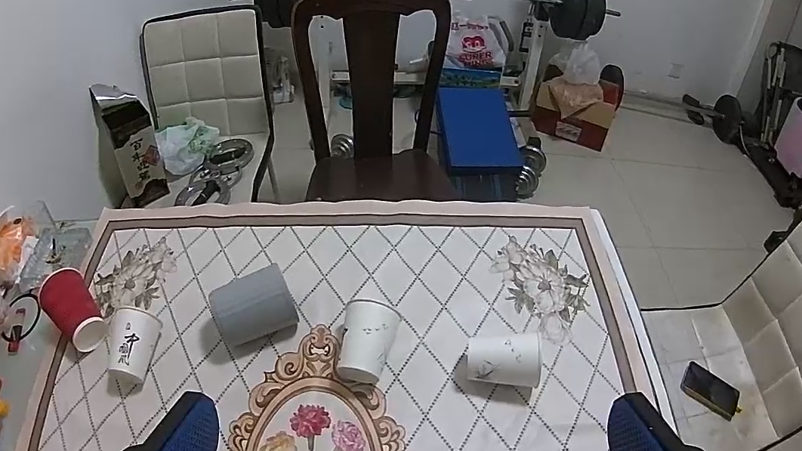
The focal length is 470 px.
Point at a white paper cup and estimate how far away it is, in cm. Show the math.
Pixel: (372, 323)
Endpoints: (362, 382), (375, 301)
Size in the image = sqrt((375 - 362)^2 + (382 - 301)^2) = 82 px
Physical size ≈ 9.8 cm
Distance = focal length * physical size / size in the image = 470 * 9.8 / 82 = 56.2 cm
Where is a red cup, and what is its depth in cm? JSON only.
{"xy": [66, 299], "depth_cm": 52.7}
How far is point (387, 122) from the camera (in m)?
1.29
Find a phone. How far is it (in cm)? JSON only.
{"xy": [717, 395], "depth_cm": 85.6}
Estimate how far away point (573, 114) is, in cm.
203.2
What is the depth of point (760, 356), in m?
0.87
